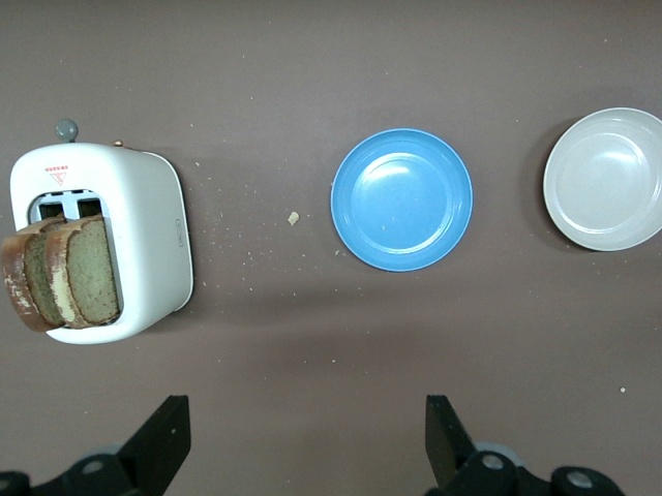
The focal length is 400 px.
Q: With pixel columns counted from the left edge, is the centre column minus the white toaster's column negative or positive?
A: positive
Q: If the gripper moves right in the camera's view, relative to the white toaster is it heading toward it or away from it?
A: away from it
